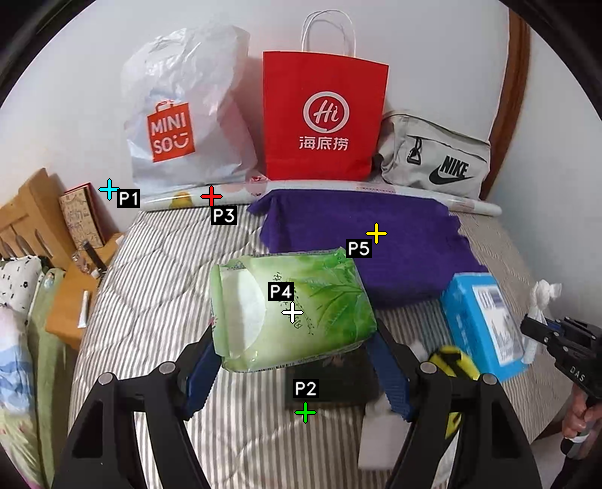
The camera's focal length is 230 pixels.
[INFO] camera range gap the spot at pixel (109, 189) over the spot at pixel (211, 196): 0.111 m.
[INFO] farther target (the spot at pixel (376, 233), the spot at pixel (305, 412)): The spot at pixel (376, 233).
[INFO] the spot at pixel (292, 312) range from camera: 0.088 m.
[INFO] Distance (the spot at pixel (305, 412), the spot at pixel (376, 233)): 0.294 m.
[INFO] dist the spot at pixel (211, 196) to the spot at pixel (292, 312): 0.357 m.
